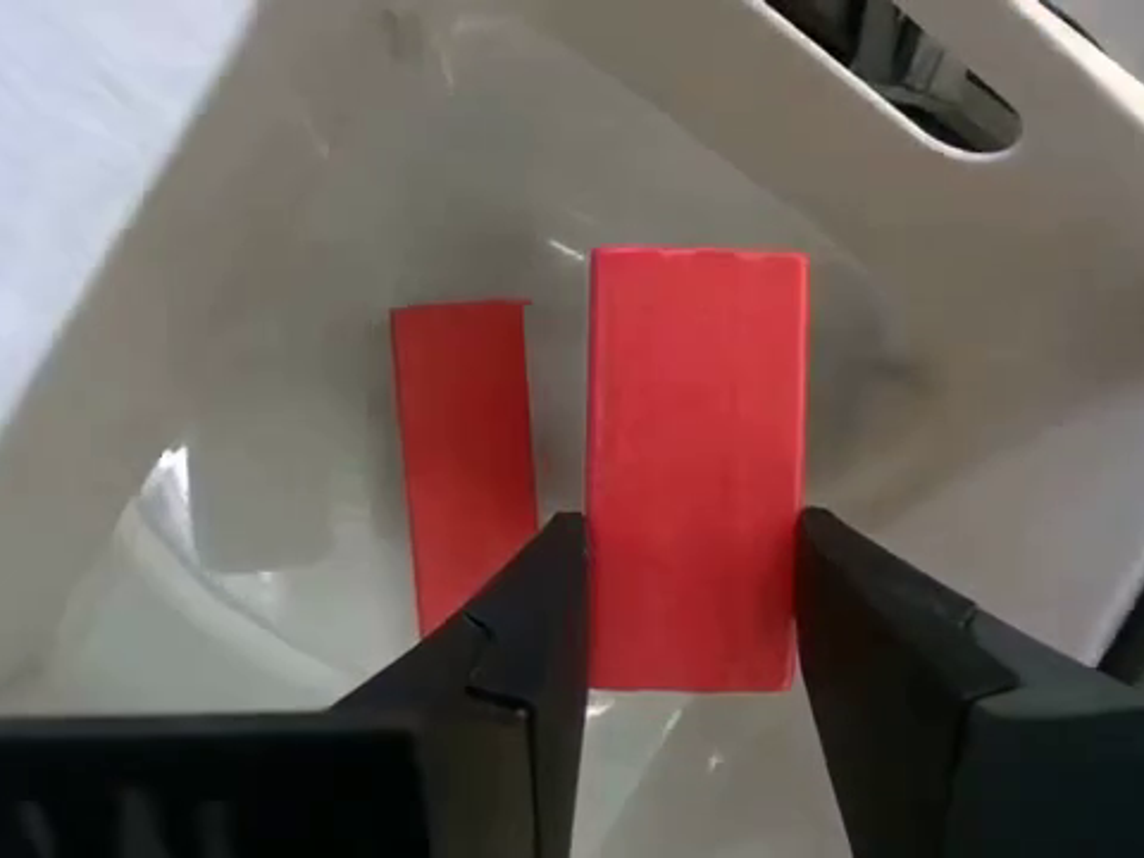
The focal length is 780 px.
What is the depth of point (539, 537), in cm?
9.6
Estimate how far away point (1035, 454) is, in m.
0.144
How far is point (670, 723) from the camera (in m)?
0.185
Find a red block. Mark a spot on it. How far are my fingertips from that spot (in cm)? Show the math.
Where the fingertips would meet: at (708, 553), depth ~ 10.9 cm
Red block: at (699, 311), depth ~ 10.1 cm
Forward = object depth - fingertip depth = 10.1 - 10.9 = -0.8 cm
Right of the fingertips ~ -0.2 cm
Down from the fingertips ~ -3.3 cm
Distance = sqrt(forward**2 + right**2 + down**2) = sqrt((-0.8)**2 + (-0.2)**2 + (-3.3)**2) = 3.4 cm
